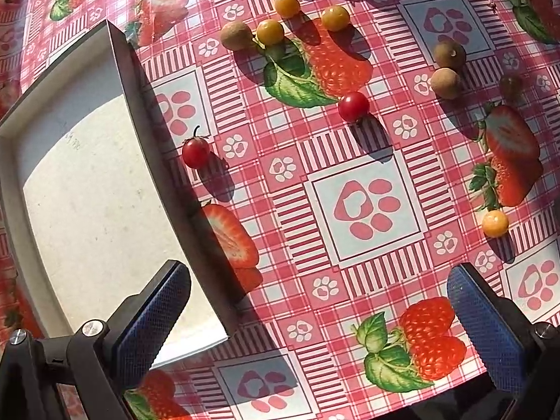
Query: How wide does the red cherry tomato measure in inches? Reply in plain English.
Result: Probably around 0.9 inches.
Query: For this image, determine the depth of the red cherry tomato. Use inches. Reply in plain English.
Result: Estimated at 8.4 inches.
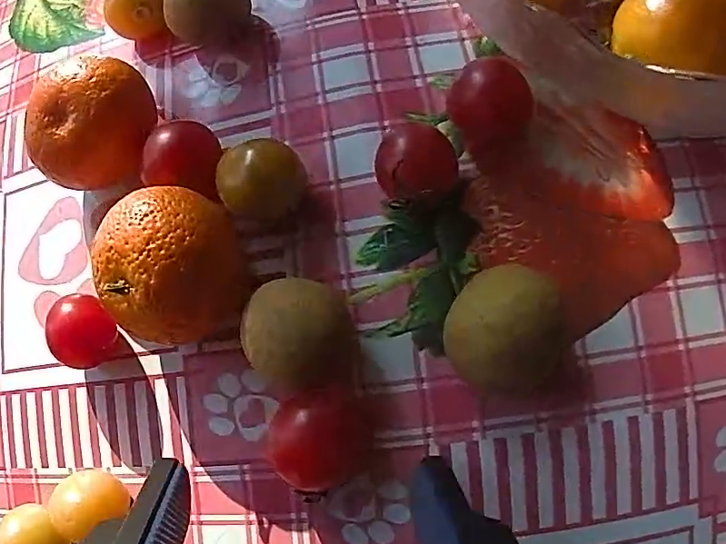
Query: For this image, determine the depth of the red cherry tomato. Use inches. Reply in plain English.
Result: Estimated at 4.5 inches.
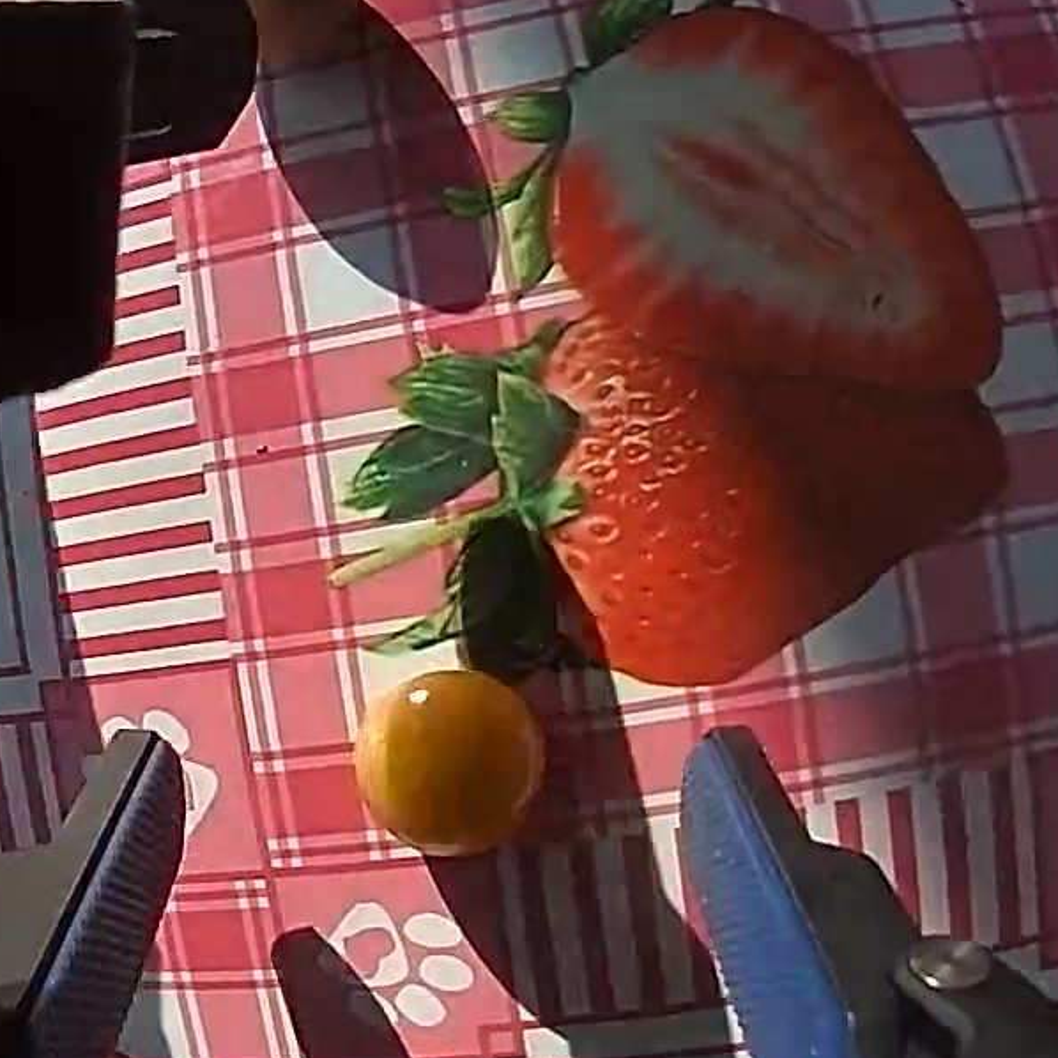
Query: For this image, determine the depth of the yellow fruit. Use inches. Reply in plain English.
Result: Estimated at 4.5 inches.
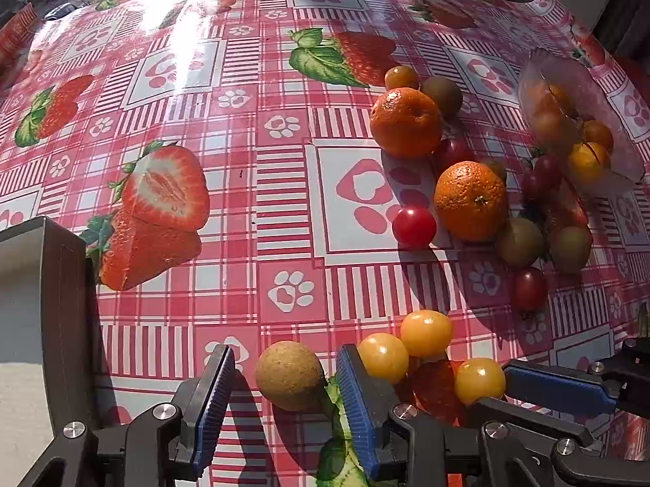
Query: For this image, determine the depth of the tray. Use inches. Reply in plain English.
Result: Estimated at 4.6 inches.
